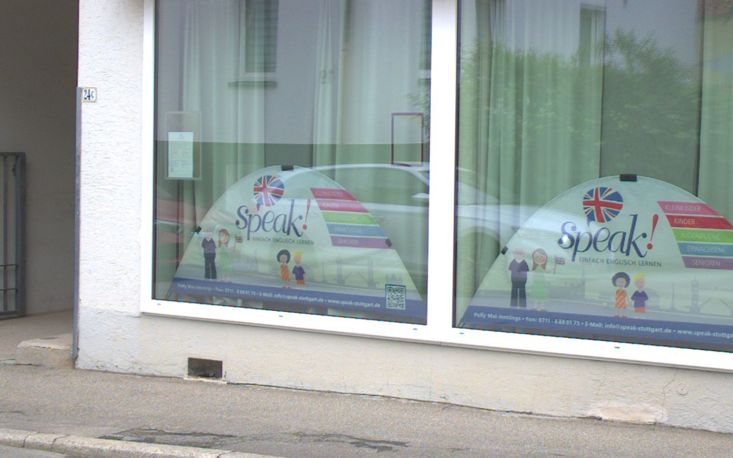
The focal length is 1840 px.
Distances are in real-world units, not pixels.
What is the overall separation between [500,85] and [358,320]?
1.74m

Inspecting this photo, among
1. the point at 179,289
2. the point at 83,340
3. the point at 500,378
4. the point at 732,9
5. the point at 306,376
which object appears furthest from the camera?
the point at 83,340

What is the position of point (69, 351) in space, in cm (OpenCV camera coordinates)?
(-209, 85, 1297)

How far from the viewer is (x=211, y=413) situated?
11.3 m

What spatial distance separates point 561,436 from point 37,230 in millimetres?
6728

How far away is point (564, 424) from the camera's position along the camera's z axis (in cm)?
1046

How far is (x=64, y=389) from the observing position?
12.3 metres

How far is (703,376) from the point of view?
9.88m

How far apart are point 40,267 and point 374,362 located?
537cm

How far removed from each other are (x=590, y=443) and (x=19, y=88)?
717cm

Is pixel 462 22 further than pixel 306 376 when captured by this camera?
No

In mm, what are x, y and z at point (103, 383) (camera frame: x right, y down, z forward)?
(-1788, 1039, 12556)

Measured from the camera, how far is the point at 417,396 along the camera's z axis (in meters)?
11.0

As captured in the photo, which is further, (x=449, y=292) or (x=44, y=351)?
(x=44, y=351)

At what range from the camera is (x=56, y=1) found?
12891 mm

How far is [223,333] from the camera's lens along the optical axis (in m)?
12.0

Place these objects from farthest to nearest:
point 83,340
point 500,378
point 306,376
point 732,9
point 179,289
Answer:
point 83,340 > point 179,289 > point 306,376 > point 500,378 > point 732,9

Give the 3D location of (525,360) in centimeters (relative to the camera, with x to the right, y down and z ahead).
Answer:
(92, 75, 1057)

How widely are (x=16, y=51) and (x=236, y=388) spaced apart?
481cm

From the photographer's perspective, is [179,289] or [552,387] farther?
[179,289]

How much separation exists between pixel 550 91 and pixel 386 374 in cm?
201

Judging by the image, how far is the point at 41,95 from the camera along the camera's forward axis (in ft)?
51.5

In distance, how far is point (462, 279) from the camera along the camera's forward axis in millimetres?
10808
